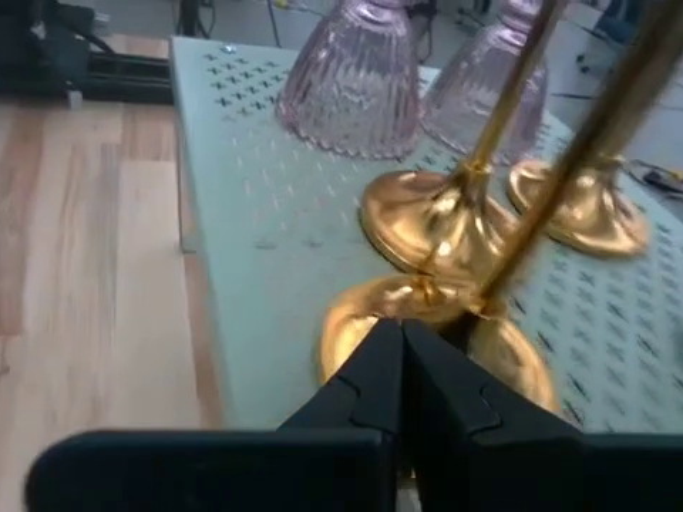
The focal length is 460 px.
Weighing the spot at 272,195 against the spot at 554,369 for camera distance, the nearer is the spot at 554,369.
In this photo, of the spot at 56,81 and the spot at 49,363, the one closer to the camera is the spot at 49,363.
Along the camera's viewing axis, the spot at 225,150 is 17.9 centimeters out.
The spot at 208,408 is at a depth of 25.9 centimeters.
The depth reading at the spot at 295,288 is 13.2 centimeters.
